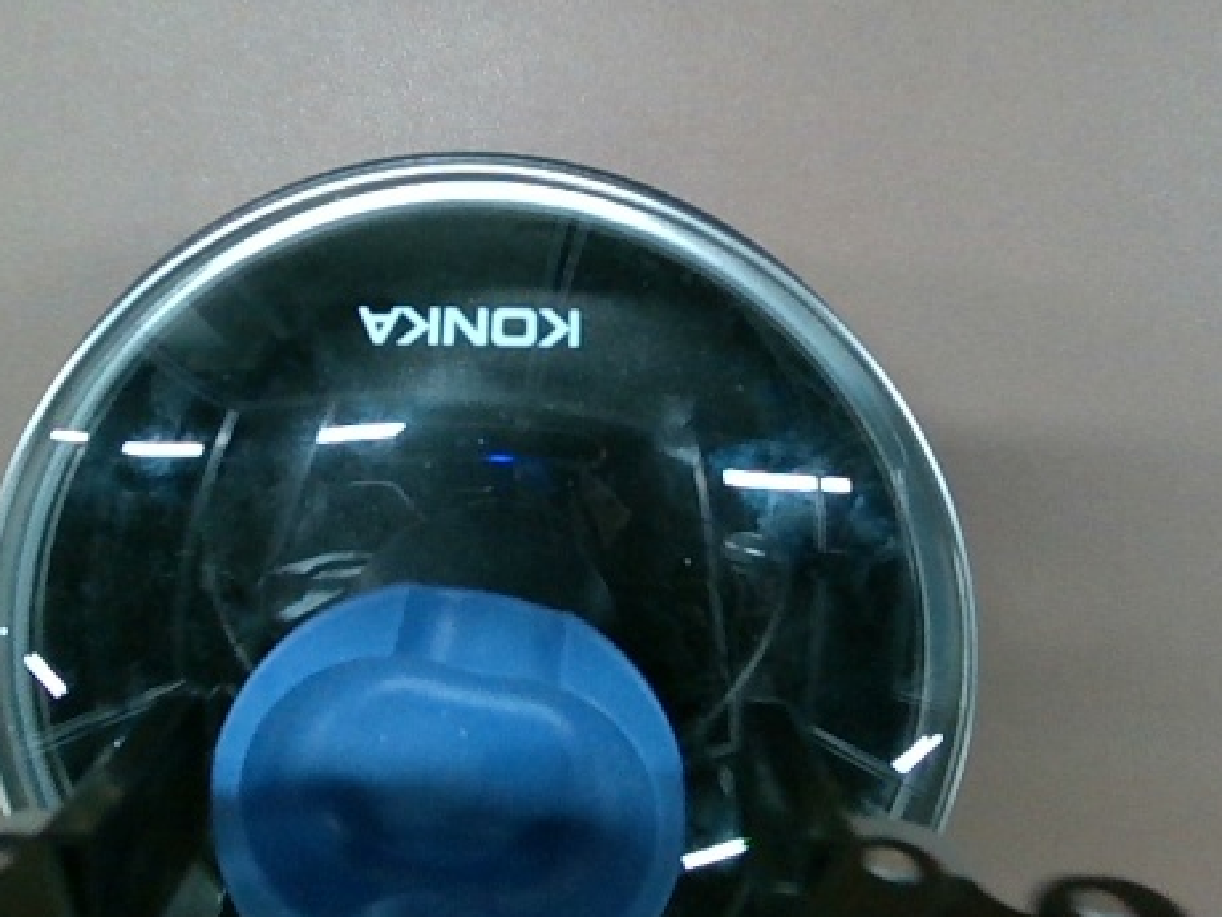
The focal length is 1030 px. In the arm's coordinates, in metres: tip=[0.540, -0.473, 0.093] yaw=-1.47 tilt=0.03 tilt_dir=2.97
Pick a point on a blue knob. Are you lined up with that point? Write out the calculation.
Blue knob: pixel (447, 753)
Where the gripper would land: (474, 730)
Error right in the picture ≈ -0.001 m
Error up in the picture ≈ 0.014 m, ignoring height (the point only appears below the landing spot because of the viewpoint)
Picture right, in the arm's axes = (cos(yaw), sin(yaw)) = (cos(-1.47), sin(-1.47)) = (0.101, -0.995)
Picture up, in the arm's axes = (-sin(yaw), cos(yaw)) = (0.995, 0.101)
Move = error right × picture right + error up × picture up = -0.001 × (0.101, -0.995) + 0.014 × (0.995, 0.101) = (0.014, 0.002) m
Goal = tip + move = (0.540, -0.473) + (0.014, 0.002) = (0.554, -0.471) m
Distance to move = √(0.014² + 0.002²) = 0.014 m
Lined up (within 0.02 m)? 0.014 < 0.02, so yes
